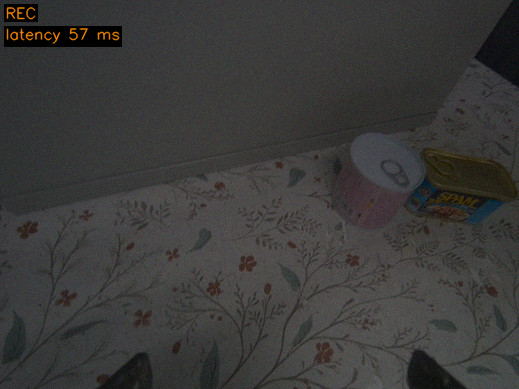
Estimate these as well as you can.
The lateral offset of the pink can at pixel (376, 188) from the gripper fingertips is 9 centimeters right.
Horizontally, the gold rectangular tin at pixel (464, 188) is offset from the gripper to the right.
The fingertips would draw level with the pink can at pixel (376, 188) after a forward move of 16 centimeters.
